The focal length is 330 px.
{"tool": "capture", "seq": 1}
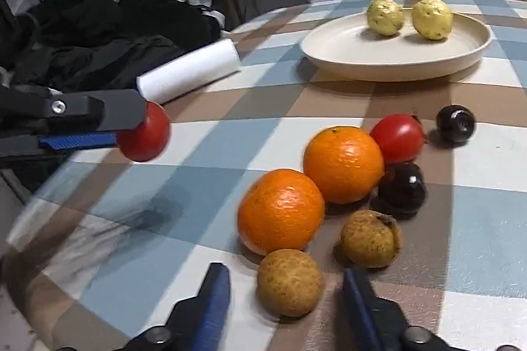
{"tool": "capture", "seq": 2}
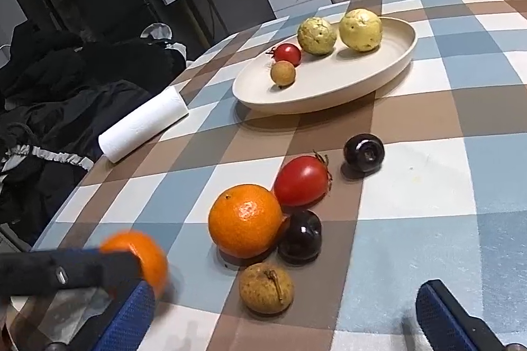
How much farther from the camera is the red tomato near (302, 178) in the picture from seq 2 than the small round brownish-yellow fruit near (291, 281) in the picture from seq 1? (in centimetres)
7.1 centimeters.
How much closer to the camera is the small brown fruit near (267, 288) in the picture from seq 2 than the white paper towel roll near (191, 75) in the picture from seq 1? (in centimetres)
22.3 centimeters.
